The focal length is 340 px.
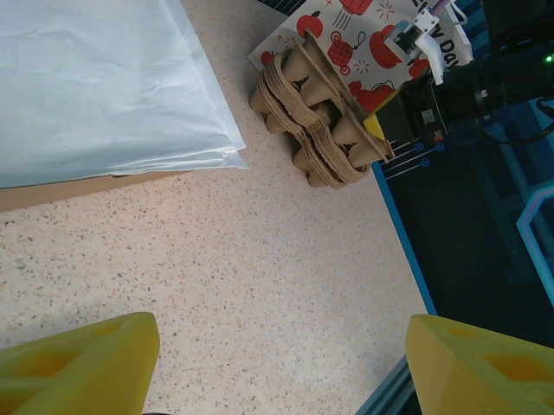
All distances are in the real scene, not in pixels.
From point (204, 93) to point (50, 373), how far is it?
321mm

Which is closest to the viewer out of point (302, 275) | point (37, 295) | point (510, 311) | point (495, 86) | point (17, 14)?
point (37, 295)

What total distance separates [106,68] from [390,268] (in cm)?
56.1

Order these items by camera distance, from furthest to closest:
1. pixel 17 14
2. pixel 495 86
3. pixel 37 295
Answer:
pixel 495 86 > pixel 17 14 > pixel 37 295

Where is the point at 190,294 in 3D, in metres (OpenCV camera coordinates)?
(-0.086, 0.087, 0.335)

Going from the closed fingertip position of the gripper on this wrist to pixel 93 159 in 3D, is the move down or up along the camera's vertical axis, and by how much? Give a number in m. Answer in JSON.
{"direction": "up", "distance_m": 0.072}

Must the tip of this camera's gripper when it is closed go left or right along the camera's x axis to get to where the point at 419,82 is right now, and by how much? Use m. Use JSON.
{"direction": "right", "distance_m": 0.154}

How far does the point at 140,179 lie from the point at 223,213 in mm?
110

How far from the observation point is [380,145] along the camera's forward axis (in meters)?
0.430

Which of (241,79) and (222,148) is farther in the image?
(241,79)

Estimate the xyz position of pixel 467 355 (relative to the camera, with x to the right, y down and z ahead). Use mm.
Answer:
(38, 30, 66)

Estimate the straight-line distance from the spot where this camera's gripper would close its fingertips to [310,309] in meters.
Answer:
0.373

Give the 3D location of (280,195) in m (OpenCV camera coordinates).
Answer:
(0.006, -0.016, 0.487)

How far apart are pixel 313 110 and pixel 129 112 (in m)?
0.247

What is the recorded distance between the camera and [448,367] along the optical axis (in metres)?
0.071

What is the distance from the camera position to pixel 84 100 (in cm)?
28.4

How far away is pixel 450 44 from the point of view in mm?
440

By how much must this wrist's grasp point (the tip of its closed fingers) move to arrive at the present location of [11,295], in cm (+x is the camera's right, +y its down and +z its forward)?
(-19.1, 2.9, 14.5)

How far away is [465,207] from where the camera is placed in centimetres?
68.7

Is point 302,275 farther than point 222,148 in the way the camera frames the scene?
Yes

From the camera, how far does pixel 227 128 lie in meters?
0.353

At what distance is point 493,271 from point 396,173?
11.01 inches

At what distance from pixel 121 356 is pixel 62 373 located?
0.014 m

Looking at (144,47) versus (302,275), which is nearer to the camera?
(144,47)

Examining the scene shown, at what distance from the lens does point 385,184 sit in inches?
30.61

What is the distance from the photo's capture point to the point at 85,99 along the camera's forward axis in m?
0.284

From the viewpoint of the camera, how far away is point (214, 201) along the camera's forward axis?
1.307 feet
